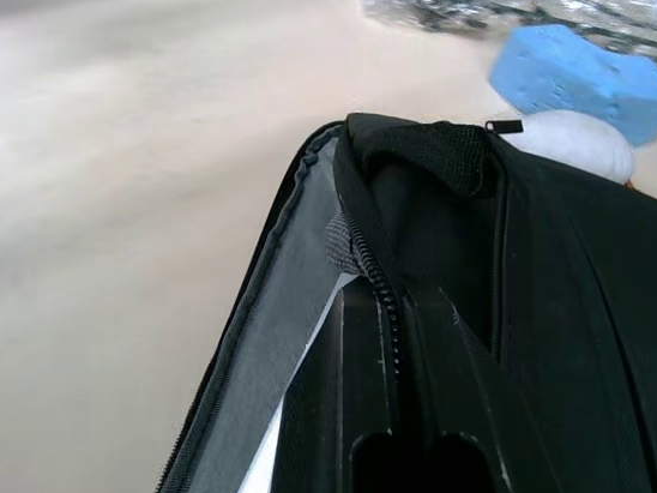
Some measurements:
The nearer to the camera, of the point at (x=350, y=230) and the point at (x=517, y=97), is the point at (x=350, y=230).
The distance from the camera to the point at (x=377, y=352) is 66 millimeters.
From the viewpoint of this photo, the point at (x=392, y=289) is 77 millimeters away.
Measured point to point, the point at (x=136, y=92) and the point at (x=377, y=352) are 286 millimeters apart.
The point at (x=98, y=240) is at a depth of 235 millimeters.
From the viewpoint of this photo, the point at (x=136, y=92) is 297 millimeters away.
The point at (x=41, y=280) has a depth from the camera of 220 millimeters.
